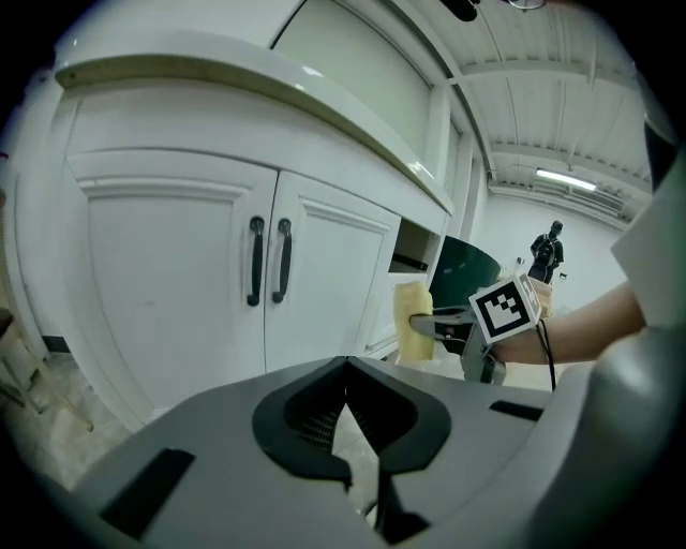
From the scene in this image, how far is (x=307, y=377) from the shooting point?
0.254ft

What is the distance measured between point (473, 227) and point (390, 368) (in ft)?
12.646

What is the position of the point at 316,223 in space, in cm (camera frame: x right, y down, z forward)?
(-4.3, -8.2, 24.7)

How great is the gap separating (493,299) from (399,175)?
311mm

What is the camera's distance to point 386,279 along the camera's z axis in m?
0.414

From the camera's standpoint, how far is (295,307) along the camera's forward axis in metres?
0.268

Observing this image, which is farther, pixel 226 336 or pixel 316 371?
pixel 226 336

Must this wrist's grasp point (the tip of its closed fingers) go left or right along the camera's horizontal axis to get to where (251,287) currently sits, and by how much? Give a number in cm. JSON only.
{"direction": "left", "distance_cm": 13.9}

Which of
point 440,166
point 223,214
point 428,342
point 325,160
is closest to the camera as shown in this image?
point 223,214

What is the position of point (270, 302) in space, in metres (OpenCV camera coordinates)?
(-0.113, 0.043, 0.236)

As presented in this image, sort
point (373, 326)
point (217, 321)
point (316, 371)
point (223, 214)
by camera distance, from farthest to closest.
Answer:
1. point (373, 326)
2. point (217, 321)
3. point (223, 214)
4. point (316, 371)

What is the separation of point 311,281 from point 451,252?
771 millimetres

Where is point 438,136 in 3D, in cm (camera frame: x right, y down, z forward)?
(101.8, -148.5, 126.7)

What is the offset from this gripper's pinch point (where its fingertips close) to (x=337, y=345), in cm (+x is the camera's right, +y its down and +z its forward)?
(-2.4, 11.9, 26.3)

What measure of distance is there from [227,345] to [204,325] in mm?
51

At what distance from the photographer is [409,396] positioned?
0.193 ft

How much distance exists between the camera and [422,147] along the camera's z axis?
4.404ft

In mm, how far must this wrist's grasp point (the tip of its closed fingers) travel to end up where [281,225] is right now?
181

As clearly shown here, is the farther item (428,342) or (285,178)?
(428,342)

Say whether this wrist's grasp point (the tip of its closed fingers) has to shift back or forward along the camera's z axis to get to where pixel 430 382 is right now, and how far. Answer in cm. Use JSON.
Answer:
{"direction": "back", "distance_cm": 4.0}

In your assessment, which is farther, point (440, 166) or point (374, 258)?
point (440, 166)

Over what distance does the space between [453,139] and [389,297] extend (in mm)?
3033

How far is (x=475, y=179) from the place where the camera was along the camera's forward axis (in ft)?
8.188

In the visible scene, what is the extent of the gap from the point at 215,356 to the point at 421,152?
6.821 feet

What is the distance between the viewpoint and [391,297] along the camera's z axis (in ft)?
1.507

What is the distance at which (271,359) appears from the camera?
0.266m

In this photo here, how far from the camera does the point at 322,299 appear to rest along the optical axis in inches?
11.84
